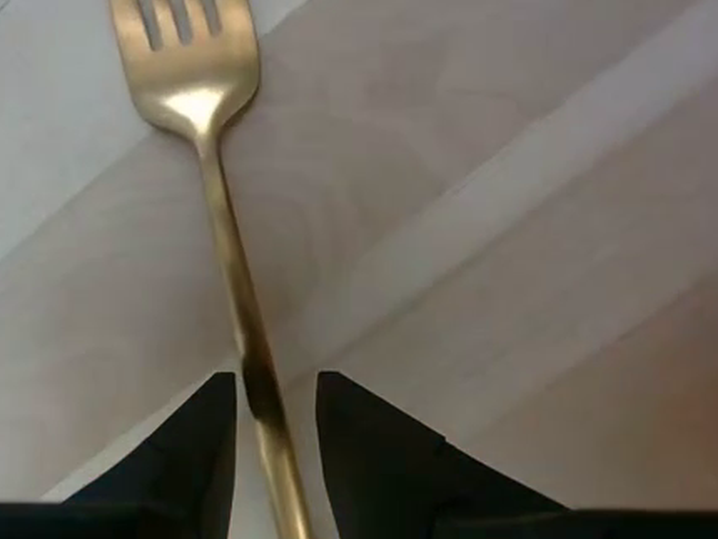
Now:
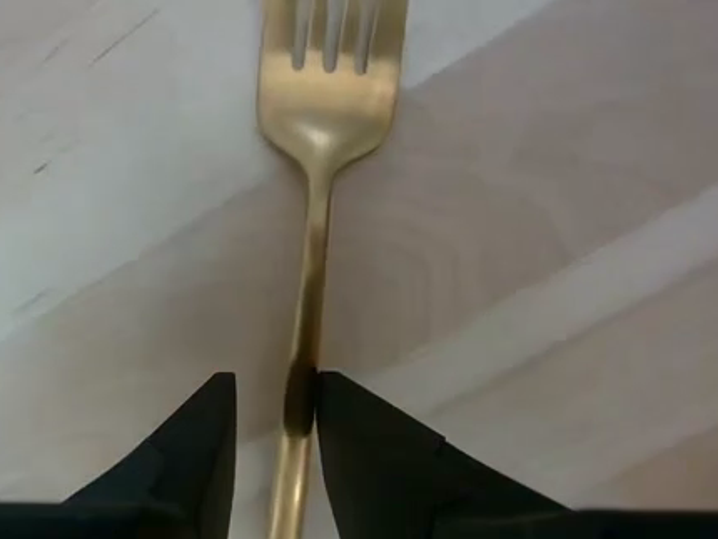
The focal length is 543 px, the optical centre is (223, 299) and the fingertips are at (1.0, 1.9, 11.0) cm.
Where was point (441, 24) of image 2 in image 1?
out of view
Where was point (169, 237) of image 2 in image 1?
[57, 212]
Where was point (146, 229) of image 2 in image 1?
[33, 210]
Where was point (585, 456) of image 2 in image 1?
[487, 387]
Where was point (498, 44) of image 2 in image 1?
out of view
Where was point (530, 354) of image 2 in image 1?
[421, 287]
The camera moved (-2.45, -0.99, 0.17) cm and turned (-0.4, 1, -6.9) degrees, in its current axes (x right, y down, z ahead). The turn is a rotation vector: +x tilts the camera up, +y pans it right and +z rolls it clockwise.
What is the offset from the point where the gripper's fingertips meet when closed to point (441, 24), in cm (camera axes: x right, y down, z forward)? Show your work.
Match in image 1: out of view, so can't triangulate
Depth by eye: about 10.4 cm
Right of the camera = (x - centre x) * depth / focal length = (441 - 223) * 10.4 / 543 = 4.2 cm
Down from the camera = (y - centre y) * depth / focal length = (24 - 299) * 10.4 / 543 = -5.3 cm
From the fingertips = (right, down, depth) - fingertips = (4.2, -5.3, 10.4) - (1.0, 1.9, 11.0) = (3.2, -7.2, -0.6) cm
If I closed now, would that point be between the fingertips? no
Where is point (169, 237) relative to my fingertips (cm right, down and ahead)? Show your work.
Match in image 1: (57, 212)
Lens distortion: small
Corrected for the turn = (57, 212) rotated by (0.4, -1, 6.9) degrees = (58, 188)
Disparity in x = 58 - 169 = -111 px
Pixels from centre = 58 - 223 = -165 px
Depth = (focal length * move right - pixels from centre * move ahead) / disparity = (543 * (-2.45) - (-165) * 0.17) / (-111) = (-1330.35 - (-28.05)) / (-111) = -1302.3 / (-111) = 11.7 cm
Right of the camera = (x - centre x) * depth / focal length = (169 - 223) * 11.7 / 543 = -1.2 cm
Down from the camera = (y - centre y) * depth / focal length = (237 - 299) * 11.7 / 543 = -1.3 cm
From the fingertips = (right, down, depth) - fingertips = (-1.2, -1.3, 11.7) - (1.0, 1.9, 11.0) = (-2.2, -3.2, 0.7) cm
If I closed now, would that point be between the fingertips? no
